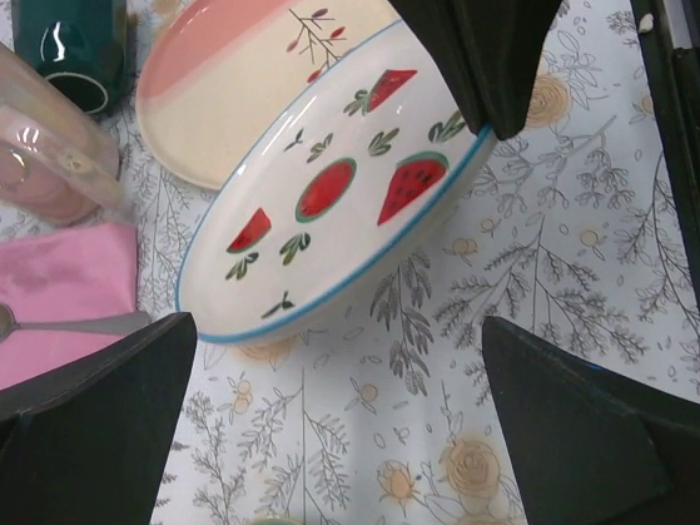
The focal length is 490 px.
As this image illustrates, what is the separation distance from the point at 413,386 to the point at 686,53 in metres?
0.257

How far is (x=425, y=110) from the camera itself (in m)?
0.217

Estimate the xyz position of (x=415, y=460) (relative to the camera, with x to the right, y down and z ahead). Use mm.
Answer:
(34, 102, 253)

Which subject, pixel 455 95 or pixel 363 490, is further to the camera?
pixel 363 490

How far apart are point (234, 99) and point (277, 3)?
87 millimetres

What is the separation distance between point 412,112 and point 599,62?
163 mm

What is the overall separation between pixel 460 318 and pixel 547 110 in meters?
0.142

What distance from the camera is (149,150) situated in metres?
0.371

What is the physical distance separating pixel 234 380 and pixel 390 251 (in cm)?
18.1

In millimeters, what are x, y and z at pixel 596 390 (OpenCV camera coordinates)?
(44, 23, 88)

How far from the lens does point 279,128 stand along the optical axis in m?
0.287

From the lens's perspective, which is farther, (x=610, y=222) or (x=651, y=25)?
(x=651, y=25)

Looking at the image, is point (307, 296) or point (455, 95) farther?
point (307, 296)

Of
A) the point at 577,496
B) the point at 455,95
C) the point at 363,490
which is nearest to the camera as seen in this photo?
the point at 577,496

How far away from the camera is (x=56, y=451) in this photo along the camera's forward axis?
79mm

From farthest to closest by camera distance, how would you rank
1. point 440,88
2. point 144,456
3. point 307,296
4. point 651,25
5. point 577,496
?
point 651,25 → point 440,88 → point 307,296 → point 144,456 → point 577,496

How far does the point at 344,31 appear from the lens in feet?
1.143

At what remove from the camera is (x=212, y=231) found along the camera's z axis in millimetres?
258

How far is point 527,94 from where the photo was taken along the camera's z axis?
0.146 m

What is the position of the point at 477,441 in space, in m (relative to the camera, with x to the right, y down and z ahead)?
(0.065, 0.091, 0.249)

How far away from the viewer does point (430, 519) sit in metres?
0.242

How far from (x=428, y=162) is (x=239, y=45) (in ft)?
0.847

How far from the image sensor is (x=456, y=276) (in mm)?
282
